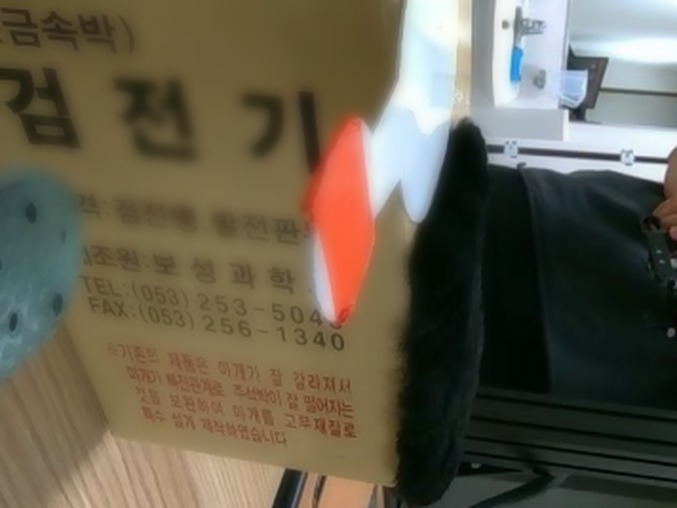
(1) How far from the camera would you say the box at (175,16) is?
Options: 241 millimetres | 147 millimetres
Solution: 147 millimetres
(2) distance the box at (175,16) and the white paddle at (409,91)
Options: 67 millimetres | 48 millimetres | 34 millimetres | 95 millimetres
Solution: 48 millimetres
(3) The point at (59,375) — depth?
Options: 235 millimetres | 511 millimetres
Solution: 235 millimetres
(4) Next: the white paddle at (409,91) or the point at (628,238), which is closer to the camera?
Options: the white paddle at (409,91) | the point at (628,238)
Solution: the white paddle at (409,91)
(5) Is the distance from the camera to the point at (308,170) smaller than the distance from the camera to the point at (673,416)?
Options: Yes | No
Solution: Yes
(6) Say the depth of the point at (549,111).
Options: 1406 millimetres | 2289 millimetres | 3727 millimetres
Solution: 2289 millimetres
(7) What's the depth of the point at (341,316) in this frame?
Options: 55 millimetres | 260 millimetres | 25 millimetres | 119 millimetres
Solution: 119 millimetres
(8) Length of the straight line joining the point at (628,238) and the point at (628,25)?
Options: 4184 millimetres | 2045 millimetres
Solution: 2045 millimetres
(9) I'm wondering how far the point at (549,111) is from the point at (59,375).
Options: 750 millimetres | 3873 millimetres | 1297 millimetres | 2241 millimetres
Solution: 2241 millimetres
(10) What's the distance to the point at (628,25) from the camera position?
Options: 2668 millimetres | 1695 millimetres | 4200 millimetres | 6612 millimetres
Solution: 2668 millimetres
